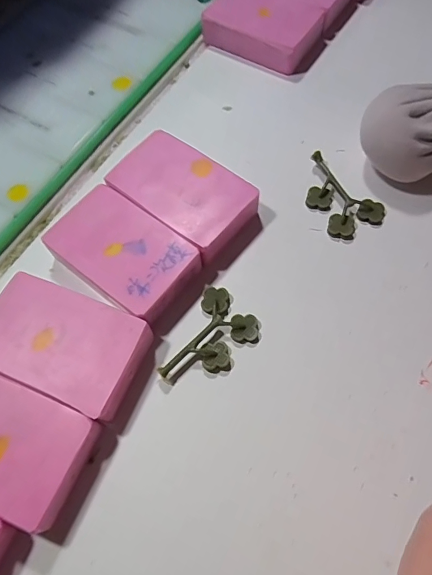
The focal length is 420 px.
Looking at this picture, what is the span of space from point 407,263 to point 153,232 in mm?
129

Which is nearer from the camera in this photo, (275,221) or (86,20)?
(275,221)

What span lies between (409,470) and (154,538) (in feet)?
0.352

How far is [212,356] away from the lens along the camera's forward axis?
0.192 meters

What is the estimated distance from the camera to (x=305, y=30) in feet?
0.858

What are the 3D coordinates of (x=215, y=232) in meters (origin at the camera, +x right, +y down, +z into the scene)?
(0.000, -0.026, 0.205)

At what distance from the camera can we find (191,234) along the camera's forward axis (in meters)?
0.204

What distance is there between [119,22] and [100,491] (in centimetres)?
28.7

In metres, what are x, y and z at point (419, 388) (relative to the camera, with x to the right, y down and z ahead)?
(0.090, 0.045, 0.187)

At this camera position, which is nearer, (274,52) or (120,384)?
(120,384)

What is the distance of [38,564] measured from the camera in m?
0.165

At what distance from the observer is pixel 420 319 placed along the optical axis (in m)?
0.201

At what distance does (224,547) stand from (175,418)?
5.3 centimetres

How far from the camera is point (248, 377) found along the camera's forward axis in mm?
193

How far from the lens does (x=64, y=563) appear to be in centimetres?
16.6

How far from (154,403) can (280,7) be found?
25.7 cm

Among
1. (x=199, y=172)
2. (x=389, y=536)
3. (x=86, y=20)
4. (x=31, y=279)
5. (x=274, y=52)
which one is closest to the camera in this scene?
(x=389, y=536)

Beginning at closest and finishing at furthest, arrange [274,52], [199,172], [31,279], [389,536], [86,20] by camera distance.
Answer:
[389,536] → [31,279] → [199,172] → [274,52] → [86,20]

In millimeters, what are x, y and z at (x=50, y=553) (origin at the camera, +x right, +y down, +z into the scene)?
(-65, 104, 166)

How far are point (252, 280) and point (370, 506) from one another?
11.0 centimetres

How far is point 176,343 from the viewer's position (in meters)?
0.201

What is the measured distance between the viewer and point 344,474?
17.5 cm

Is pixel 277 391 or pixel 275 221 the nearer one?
pixel 277 391
